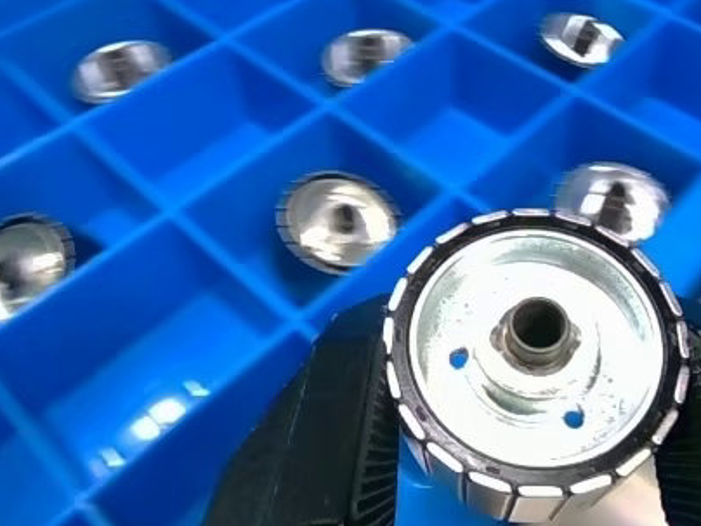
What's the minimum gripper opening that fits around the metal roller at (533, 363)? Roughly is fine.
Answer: 4 cm
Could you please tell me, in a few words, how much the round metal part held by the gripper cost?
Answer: Can't tell from the photo.
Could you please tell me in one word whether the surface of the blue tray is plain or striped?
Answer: Plain
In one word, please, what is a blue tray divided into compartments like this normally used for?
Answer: Storage
